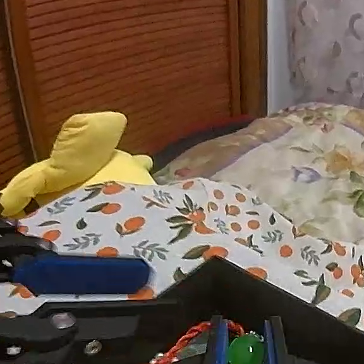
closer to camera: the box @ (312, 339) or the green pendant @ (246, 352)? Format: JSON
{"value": "green pendant"}
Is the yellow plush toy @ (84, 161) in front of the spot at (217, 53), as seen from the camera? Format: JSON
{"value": true}
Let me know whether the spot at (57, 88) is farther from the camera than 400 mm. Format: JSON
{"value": true}
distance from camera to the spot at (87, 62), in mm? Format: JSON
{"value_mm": 893}
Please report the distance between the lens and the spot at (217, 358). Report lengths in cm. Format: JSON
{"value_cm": 9.6}
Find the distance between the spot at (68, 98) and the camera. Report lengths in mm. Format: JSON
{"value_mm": 883}
